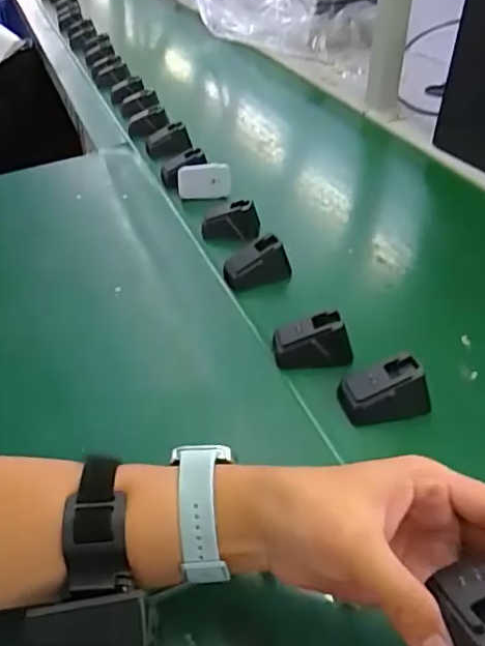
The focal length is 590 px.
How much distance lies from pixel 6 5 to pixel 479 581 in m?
2.44

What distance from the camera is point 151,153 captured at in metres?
0.89

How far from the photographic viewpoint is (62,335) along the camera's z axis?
603 millimetres

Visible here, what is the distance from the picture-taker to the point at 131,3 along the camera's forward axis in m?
2.11

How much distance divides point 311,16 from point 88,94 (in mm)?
496

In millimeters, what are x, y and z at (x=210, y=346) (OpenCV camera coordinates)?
(-31, 21, 559)

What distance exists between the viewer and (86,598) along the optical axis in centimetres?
32.6

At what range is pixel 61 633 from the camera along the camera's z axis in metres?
0.32

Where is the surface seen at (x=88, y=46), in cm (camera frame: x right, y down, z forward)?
(-35.3, -63.6, 127.5)

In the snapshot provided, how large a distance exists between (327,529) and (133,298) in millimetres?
376

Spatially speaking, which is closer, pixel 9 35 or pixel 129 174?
pixel 129 174

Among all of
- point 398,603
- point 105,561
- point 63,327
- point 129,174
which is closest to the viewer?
point 398,603

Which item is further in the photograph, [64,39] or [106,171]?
[64,39]

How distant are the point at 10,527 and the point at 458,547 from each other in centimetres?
24.6

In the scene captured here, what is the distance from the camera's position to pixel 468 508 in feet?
1.01

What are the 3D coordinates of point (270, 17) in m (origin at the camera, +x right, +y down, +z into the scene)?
(0.061, -0.661, 1.231)

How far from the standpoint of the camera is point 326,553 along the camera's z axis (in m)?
0.30

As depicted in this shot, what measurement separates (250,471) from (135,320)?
287 millimetres

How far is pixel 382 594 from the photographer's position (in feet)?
0.93

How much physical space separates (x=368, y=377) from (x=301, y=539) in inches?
8.76

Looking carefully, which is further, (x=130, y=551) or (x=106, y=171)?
(x=106, y=171)

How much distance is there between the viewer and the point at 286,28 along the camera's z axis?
1.22m

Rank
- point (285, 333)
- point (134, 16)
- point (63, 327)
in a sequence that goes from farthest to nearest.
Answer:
point (134, 16)
point (63, 327)
point (285, 333)
